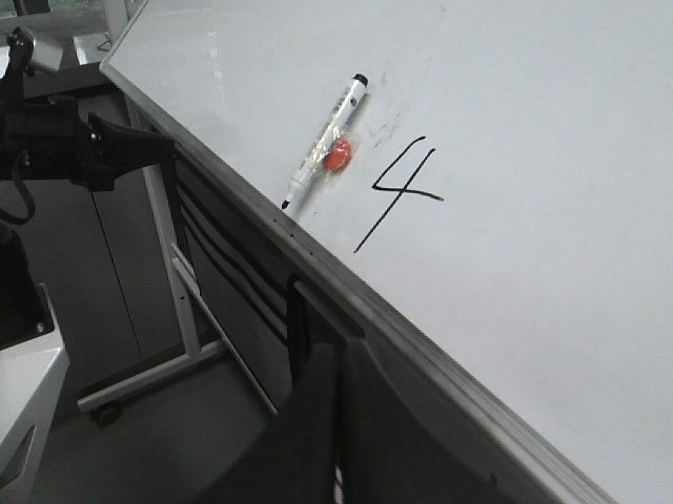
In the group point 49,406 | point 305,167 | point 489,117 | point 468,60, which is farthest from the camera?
point 49,406

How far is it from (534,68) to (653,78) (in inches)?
2.93

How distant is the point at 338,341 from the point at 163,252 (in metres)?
0.878

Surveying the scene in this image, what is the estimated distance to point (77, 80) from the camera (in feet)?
3.032

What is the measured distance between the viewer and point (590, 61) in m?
0.321

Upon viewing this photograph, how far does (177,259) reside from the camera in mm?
1176

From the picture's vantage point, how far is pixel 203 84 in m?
0.640

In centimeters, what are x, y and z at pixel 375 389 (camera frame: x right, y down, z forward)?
(0.6, 2.6, 8.9)

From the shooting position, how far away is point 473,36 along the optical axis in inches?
15.35

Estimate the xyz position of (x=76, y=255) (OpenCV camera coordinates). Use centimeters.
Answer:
(-56.2, 3.1, 110.3)

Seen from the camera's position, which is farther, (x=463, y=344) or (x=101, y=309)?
(x=101, y=309)

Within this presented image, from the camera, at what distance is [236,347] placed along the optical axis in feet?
2.911

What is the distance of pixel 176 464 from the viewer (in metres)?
1.223

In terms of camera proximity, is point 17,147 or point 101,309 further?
point 101,309

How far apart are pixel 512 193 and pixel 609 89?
0.080m

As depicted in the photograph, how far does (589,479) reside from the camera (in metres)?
0.243

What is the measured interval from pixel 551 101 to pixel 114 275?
3.543 ft

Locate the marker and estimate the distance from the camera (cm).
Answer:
(323,142), 42.3 cm
